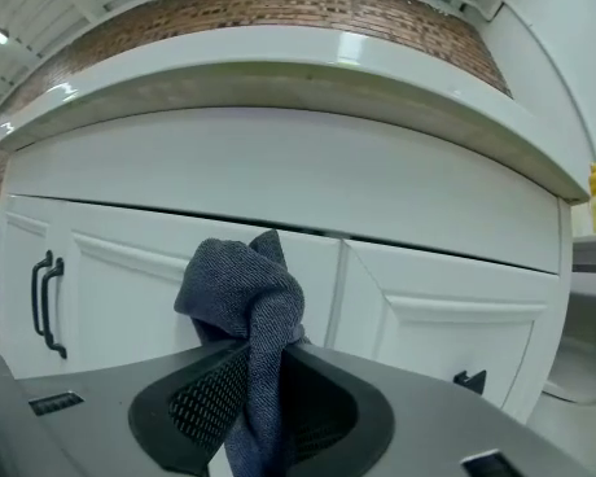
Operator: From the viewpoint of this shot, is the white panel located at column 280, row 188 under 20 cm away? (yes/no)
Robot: Yes.
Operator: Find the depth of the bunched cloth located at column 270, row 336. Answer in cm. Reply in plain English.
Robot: It's about 9.5 cm away.
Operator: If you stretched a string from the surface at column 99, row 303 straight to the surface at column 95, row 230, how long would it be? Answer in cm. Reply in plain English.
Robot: They're about 7.2 cm apart.
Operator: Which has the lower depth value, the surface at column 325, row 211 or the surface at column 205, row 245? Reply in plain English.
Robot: The nearer one is the surface at column 205, row 245.
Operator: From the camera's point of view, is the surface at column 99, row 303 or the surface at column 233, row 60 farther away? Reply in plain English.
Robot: The more distant is the surface at column 99, row 303.
